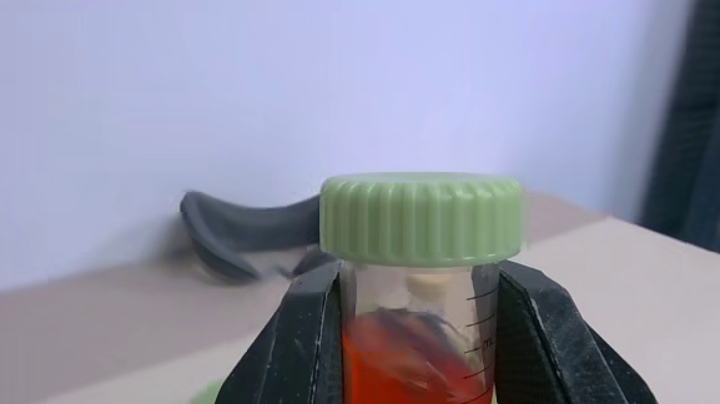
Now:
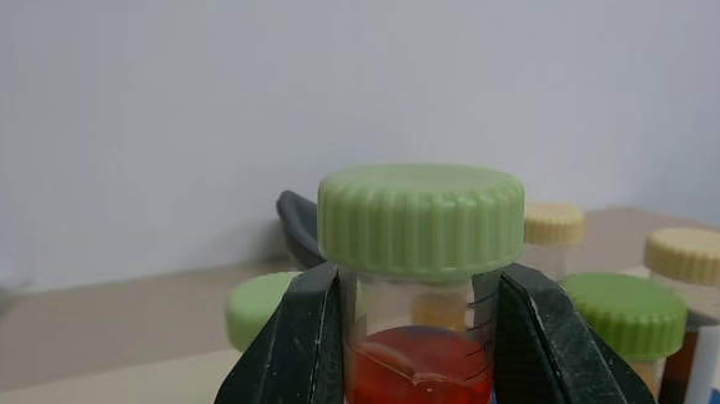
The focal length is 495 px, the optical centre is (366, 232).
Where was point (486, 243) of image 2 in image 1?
moved
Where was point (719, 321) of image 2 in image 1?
hidden
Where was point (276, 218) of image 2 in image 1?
[178, 215]
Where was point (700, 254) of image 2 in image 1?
hidden
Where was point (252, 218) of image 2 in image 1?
[153, 215]
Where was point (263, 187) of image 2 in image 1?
[163, 184]
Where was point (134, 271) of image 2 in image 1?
[27, 276]
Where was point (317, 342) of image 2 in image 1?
on the gripper
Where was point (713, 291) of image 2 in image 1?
hidden
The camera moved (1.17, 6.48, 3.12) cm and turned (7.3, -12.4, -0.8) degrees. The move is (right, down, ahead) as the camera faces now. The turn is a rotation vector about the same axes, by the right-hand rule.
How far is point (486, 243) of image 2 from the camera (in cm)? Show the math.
In image 1: it moved, so can't triangulate
Depth ~ 7.2 cm
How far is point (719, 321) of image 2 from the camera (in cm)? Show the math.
In image 1: hidden, so can't triangulate
Depth ~ 18.0 cm
